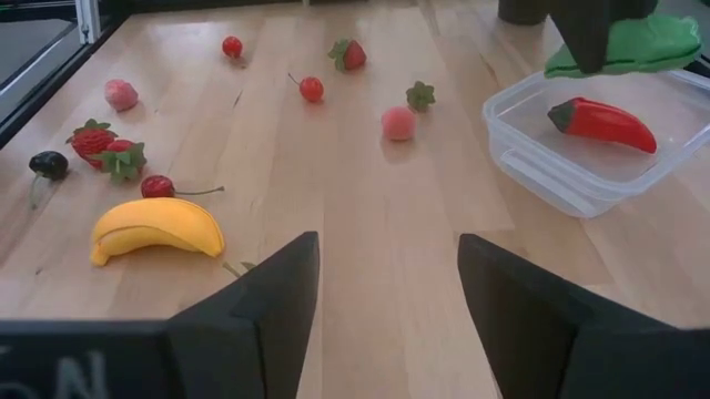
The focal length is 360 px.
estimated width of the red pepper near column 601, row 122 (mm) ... 30
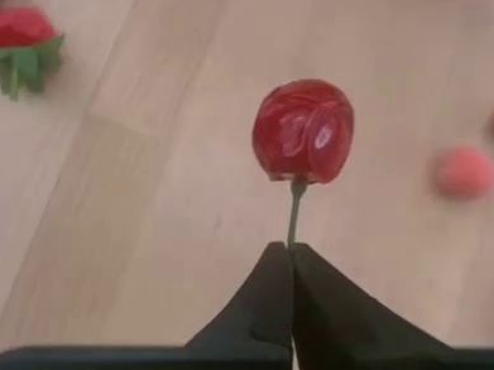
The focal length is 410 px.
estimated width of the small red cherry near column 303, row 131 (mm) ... 24
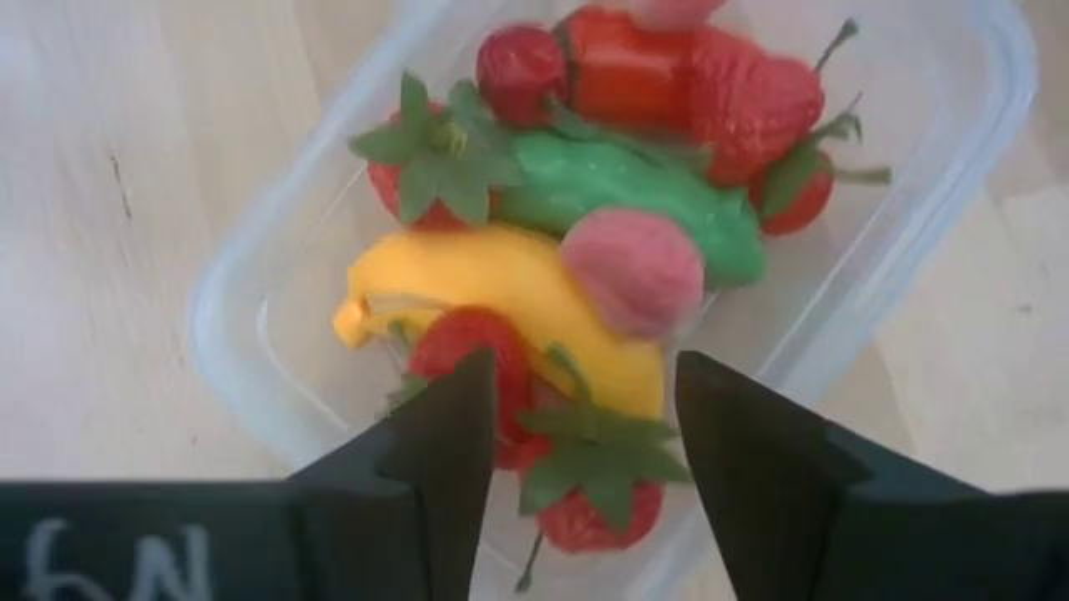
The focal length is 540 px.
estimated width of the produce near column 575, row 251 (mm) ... 32
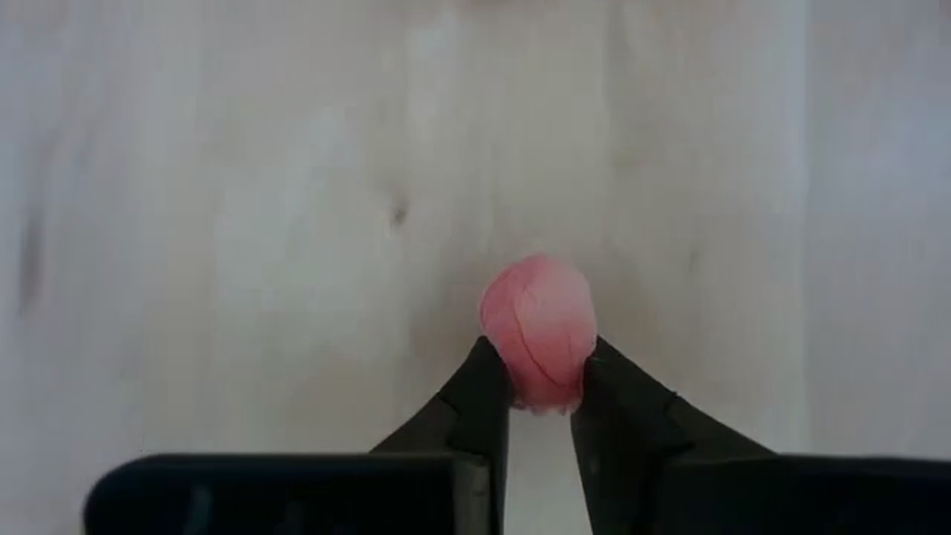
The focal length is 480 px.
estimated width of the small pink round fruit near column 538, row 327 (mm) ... 23
